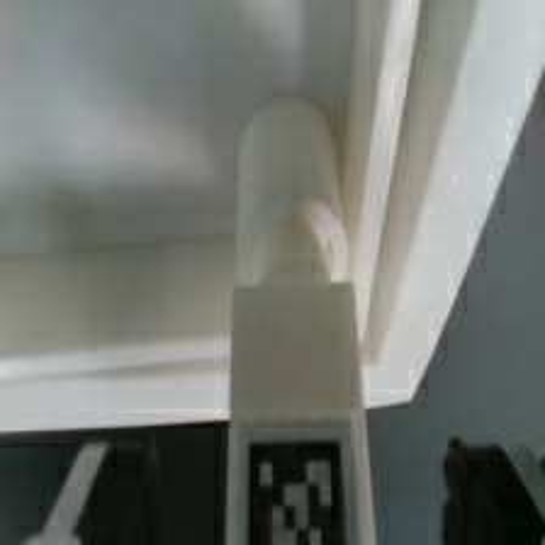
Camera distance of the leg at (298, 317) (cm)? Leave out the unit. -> 9.3
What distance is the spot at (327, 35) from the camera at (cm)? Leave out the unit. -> 11.4
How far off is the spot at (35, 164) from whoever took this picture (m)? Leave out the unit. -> 0.127
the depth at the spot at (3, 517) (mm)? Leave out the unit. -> 252
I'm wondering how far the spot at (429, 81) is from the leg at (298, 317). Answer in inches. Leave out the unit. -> 1.8
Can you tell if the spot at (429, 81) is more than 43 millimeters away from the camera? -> Yep
